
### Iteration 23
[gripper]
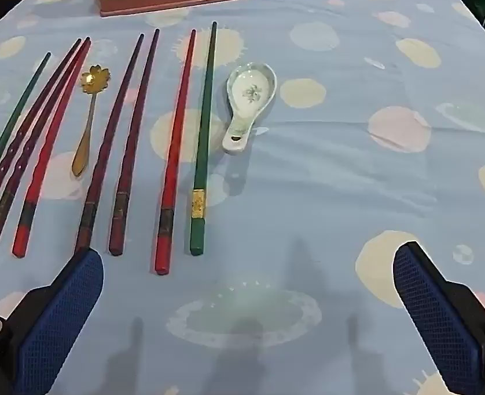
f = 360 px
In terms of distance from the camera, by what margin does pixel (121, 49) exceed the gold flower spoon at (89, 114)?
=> 0.051 metres.
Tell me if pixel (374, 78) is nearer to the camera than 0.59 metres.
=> Yes.
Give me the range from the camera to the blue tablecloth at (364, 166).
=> 0.223 metres.

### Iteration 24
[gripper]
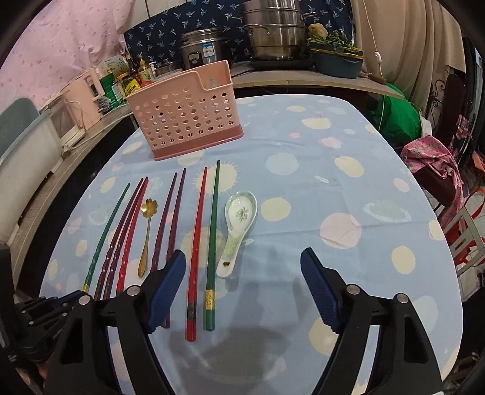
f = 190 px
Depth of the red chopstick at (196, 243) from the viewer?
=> 0.202 metres.
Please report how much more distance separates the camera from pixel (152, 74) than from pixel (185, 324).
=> 0.688 metres.
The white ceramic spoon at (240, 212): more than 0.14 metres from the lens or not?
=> Yes.

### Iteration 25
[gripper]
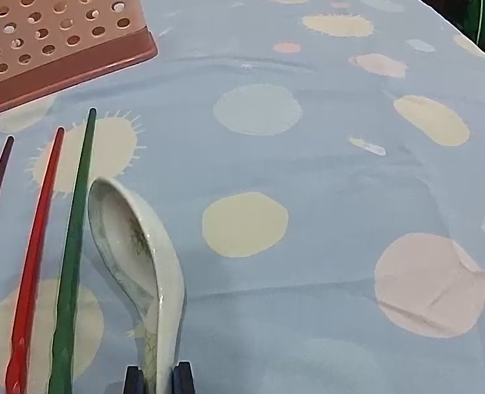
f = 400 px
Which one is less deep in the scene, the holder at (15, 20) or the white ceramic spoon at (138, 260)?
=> The white ceramic spoon.
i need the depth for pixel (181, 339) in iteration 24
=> 0.136 metres.
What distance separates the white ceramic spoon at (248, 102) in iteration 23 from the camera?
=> 0.260 metres.

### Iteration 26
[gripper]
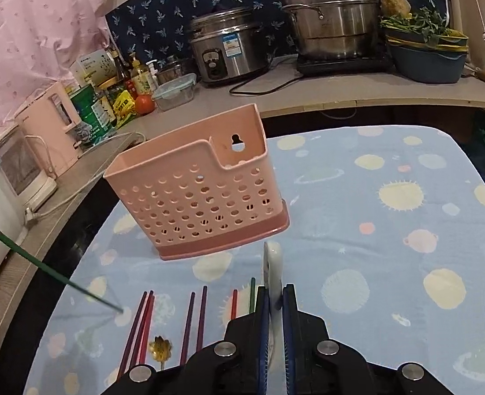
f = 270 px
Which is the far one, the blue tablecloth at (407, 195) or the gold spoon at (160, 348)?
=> The blue tablecloth.
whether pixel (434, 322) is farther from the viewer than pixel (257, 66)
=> No.
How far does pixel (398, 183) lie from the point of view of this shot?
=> 0.334 metres.

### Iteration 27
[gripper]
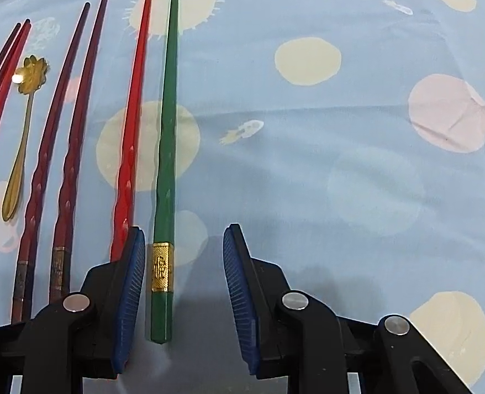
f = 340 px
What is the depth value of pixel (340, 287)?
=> 0.124 metres.
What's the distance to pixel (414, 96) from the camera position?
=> 0.149 metres.
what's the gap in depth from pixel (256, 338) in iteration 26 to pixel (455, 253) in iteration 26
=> 0.143 metres.
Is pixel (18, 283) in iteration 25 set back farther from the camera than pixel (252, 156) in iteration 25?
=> No.
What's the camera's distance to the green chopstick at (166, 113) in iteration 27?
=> 0.163 metres.
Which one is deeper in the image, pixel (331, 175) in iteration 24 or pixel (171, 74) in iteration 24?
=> Pixel (171, 74) in iteration 24.
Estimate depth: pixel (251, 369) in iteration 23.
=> 0.160 metres.
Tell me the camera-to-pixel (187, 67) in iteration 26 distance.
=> 1.026 metres.
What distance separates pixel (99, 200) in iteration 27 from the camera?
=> 0.150 metres.
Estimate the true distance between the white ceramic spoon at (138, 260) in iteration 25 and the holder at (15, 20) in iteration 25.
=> 0.207 metres.
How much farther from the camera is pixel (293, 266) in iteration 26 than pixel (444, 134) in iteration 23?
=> 0.050 metres.
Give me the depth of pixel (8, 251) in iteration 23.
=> 0.197 metres.
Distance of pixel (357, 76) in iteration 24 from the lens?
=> 0.545 metres.
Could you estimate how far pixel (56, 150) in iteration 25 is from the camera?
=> 0.212 metres.
